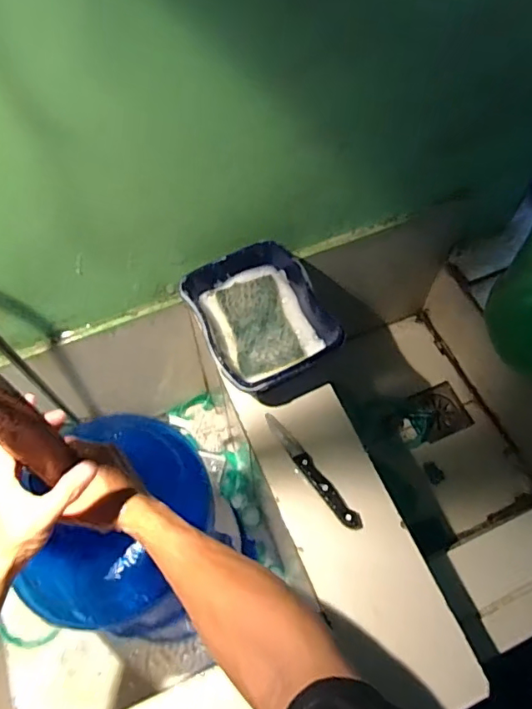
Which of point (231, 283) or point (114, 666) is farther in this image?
point (114, 666)

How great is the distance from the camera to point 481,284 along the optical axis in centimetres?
101.0

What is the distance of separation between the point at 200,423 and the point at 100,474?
0.492 m

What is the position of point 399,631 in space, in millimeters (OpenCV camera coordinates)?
(151, 312, 588)

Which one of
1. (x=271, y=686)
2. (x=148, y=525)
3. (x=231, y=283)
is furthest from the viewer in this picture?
(x=231, y=283)

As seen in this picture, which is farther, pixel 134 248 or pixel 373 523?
pixel 134 248

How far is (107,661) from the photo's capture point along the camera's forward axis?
0.893 meters

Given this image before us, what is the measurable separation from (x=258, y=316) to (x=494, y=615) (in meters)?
0.533

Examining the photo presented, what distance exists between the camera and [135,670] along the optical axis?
87.8cm

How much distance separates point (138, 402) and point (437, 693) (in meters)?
0.715

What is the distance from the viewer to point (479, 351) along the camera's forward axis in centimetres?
104.0

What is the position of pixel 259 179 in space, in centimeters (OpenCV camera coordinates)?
(-0.8, -23.6, 70.3)

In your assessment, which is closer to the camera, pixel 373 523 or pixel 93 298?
pixel 373 523

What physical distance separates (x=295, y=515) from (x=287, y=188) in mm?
437

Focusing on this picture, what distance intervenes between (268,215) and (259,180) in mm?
60

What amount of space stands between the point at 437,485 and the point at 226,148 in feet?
2.475

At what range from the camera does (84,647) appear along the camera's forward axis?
90.3cm

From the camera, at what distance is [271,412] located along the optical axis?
69.8 cm

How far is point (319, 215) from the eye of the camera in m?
0.788

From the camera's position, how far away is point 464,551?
0.768 metres

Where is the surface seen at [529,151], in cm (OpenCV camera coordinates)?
(44.7, -34.5, 88.3)

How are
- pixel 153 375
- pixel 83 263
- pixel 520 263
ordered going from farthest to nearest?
pixel 153 375 → pixel 520 263 → pixel 83 263

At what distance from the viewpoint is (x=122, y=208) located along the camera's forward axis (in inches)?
25.55
